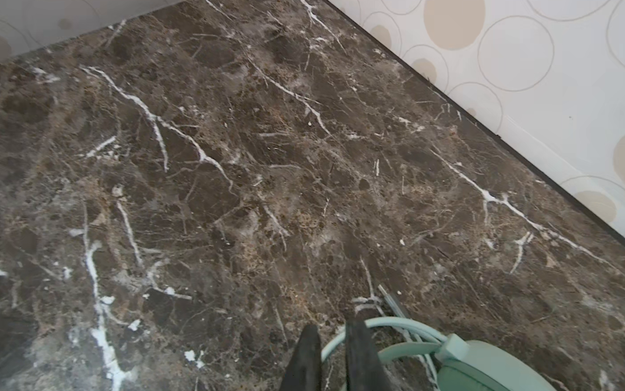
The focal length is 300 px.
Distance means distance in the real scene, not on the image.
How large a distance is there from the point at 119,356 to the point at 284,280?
0.16 metres

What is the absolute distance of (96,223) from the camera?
0.36m

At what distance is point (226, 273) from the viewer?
0.34 m

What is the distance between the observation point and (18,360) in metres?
0.30

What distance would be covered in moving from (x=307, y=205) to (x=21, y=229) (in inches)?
12.30

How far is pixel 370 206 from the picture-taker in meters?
0.39

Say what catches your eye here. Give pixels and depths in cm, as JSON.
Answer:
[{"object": "dark marble table", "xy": [231, 133], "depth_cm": 42.6}]

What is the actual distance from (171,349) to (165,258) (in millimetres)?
86

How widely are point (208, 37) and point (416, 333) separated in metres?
0.52

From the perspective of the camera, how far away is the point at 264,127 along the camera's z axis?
435 mm

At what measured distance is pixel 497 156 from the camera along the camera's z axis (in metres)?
0.44

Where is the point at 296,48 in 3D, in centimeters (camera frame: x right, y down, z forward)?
(-2.7, -24.6, 51.5)

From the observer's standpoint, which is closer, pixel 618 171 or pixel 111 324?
pixel 111 324

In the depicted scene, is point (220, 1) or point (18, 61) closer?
point (18, 61)

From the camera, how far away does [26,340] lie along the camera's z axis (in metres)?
0.31

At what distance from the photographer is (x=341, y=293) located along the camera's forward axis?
0.34 m

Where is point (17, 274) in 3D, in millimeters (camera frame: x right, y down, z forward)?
(-298, 72, 336)

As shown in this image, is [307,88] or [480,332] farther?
[307,88]
